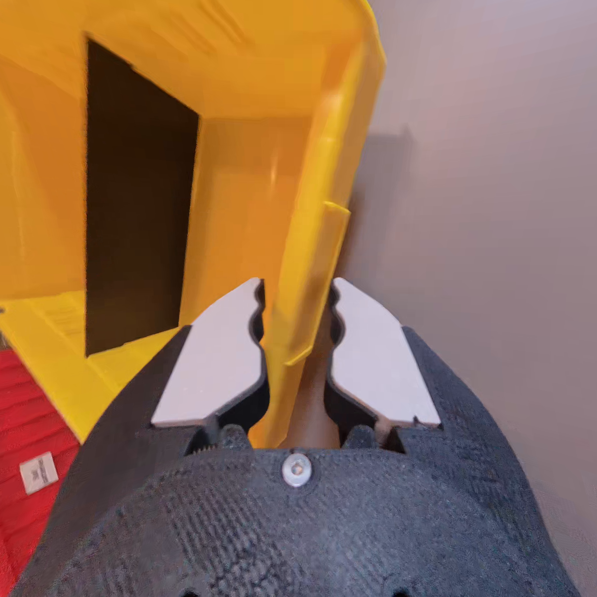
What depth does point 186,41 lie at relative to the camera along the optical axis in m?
0.118

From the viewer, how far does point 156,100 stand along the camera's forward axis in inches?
6.45

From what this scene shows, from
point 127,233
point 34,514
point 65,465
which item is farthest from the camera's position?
point 65,465

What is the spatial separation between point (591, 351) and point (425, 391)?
90 millimetres

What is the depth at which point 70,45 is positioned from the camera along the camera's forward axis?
14.7 centimetres

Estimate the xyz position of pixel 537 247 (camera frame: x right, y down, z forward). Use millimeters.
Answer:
(102, -22, 107)

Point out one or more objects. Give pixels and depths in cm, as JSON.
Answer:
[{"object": "small white tag", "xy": [39, 473], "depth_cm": 33.5}, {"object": "black divider", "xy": [139, 193], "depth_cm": 17.6}, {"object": "yellow bin", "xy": [323, 193], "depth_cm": 10.4}, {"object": "red cloth", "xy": [29, 420], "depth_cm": 36.5}]

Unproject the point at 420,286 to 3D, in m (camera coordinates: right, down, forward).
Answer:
(0.065, -0.006, 0.133)

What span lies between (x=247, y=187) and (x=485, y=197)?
0.471ft

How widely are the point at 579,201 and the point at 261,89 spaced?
0.514ft

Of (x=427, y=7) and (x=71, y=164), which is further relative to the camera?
(x=71, y=164)

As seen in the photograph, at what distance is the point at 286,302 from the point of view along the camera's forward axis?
0.119 metres

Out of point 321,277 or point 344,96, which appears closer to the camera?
point 344,96

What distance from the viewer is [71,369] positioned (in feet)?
0.578

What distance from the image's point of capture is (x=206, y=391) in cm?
6.9

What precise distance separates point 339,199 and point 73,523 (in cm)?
12.6

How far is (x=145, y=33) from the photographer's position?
12.1cm

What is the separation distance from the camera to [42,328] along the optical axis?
209mm
